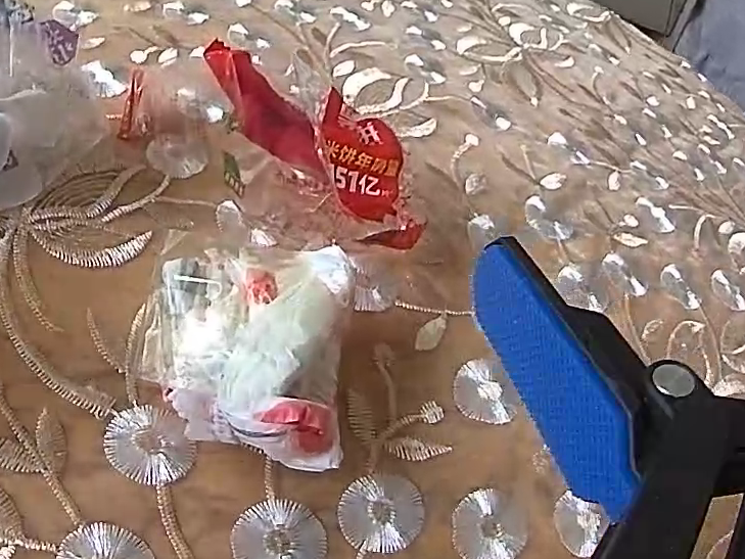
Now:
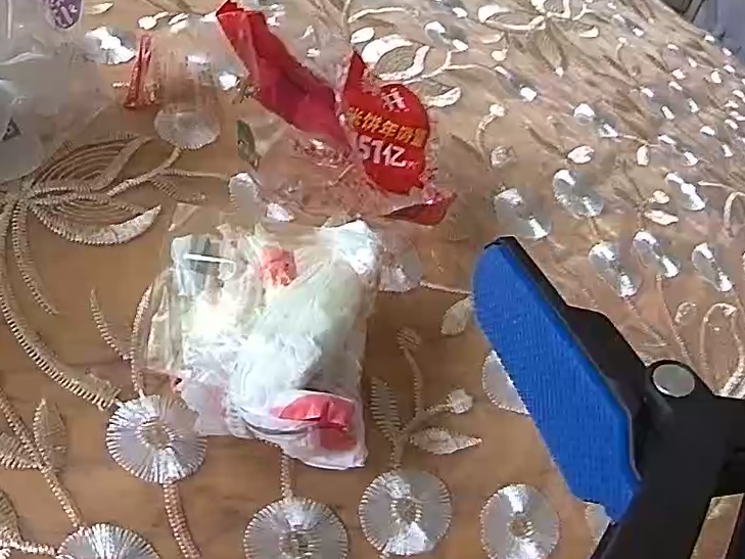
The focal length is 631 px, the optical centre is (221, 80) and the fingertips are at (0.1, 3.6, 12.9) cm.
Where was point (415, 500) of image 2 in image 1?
[390, 502]
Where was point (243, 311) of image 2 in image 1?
[228, 326]
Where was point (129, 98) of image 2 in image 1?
[122, 129]
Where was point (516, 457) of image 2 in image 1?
[485, 464]
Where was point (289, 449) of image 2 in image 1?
[271, 452]
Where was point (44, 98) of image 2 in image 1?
[42, 131]
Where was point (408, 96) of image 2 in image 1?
[383, 129]
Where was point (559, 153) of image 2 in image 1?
[531, 180]
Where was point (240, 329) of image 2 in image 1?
[226, 343]
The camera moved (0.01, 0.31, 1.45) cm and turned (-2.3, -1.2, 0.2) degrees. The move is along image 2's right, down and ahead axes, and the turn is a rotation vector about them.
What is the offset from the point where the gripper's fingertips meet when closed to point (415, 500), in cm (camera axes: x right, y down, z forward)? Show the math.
Same point in image 1: (390, 502)
Lens distortion: too large to triangulate
Depth by eye ≈ 12.6 cm
Right of the camera ≈ 4.8 cm
Down from the camera ≈ 10.5 cm
From the fingertips = (right, down, depth) − fingertips = (4.8, 10.5, 12.6) − (0.1, 3.6, 12.9) = (4.7, 6.9, -0.3) cm
If I closed now, would that point be between the fingertips? no
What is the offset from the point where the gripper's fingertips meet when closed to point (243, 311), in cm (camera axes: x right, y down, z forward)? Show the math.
Same point in image 1: (228, 326)
Lens distortion: too large to triangulate
Depth by eye ≈ 12.7 cm
Right of the camera ≈ 0.5 cm
Down from the camera ≈ 4.9 cm
From the fingertips = (right, down, depth) − fingertips = (0.5, 4.9, 12.7) − (0.1, 3.6, 12.9) = (0.4, 1.3, -0.2) cm
If I closed now, would that point be between the fingertips? maybe
